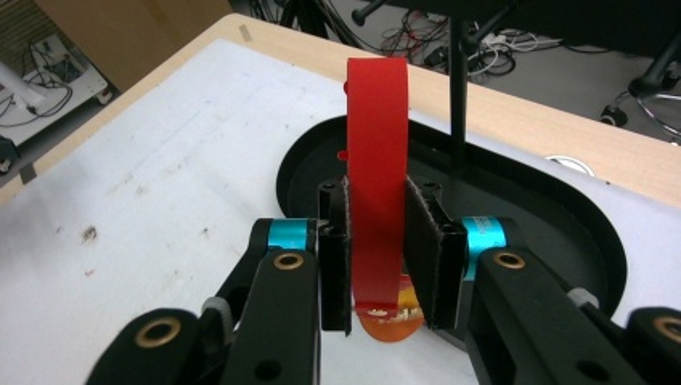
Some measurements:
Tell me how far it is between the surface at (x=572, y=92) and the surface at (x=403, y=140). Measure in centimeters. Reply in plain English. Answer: Taking depth into account, the surface at (x=572, y=92) and the surface at (x=403, y=140) are 133.2 cm apart.
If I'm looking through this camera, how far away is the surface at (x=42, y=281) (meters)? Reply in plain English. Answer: Looking through the camera, the surface at (x=42, y=281) is about 0.385 m away.
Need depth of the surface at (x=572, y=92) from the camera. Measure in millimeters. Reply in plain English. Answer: The surface at (x=572, y=92) has a depth from the camera of 1151 mm.
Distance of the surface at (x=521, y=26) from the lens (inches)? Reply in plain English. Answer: The surface at (x=521, y=26) has a depth from the camera of 6.7 in.
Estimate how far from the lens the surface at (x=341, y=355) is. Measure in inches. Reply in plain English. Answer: From where the picture was taken, the surface at (x=341, y=355) is about 10.5 in away.
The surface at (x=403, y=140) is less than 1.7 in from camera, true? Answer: No
